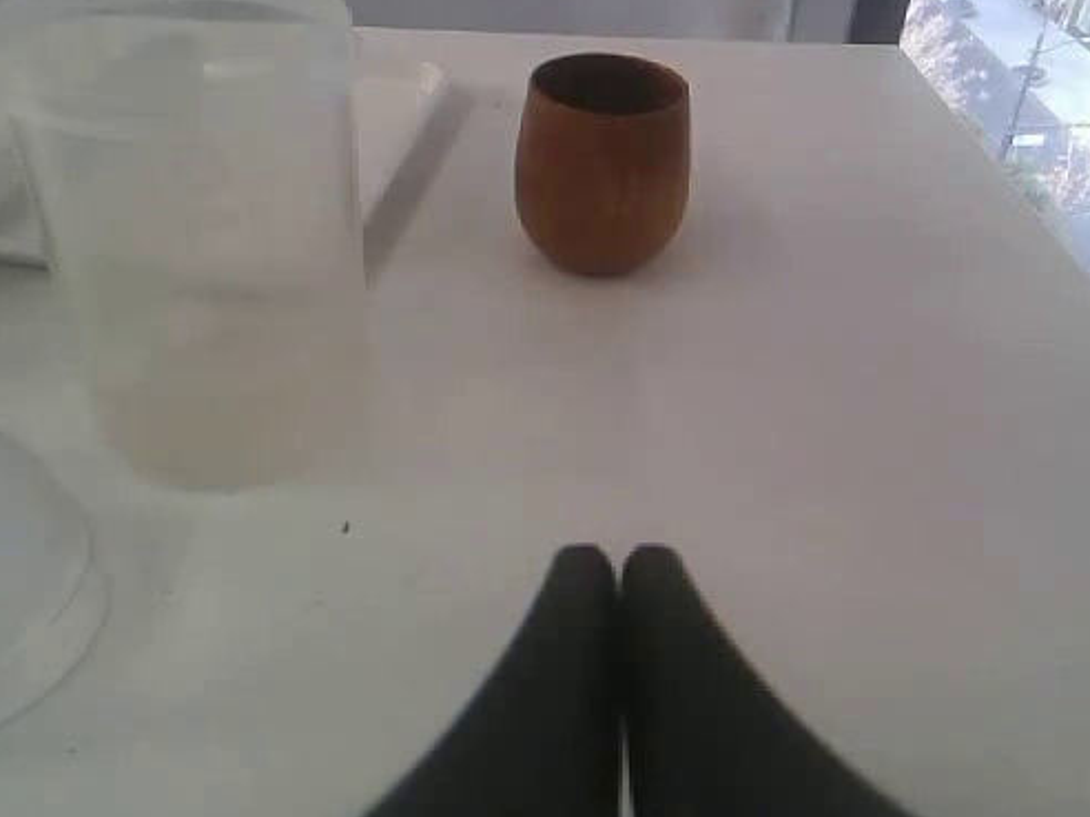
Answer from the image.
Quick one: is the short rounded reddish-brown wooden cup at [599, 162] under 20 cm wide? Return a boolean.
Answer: True
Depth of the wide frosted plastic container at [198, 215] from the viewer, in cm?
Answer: 27.9 cm
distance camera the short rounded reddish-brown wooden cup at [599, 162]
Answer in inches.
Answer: 16.6 in
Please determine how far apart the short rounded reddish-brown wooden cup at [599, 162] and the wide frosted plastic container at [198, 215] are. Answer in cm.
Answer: 17.9 cm
